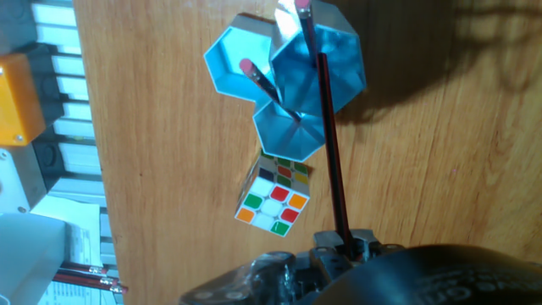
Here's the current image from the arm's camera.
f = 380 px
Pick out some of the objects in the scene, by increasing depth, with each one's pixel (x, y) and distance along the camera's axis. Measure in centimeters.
- light blue plastic container: [295, 76], 26.6 cm
- light blue plastic container: [279, 135], 33.9 cm
- light blue plastic container: [248, 37], 34.0 cm
- blue hexagonal pen holder: [292, 130], 35.5 cm
- rubik's cube: [274, 193], 35.7 cm
- white paper sheet: [83, 241], 46.6 cm

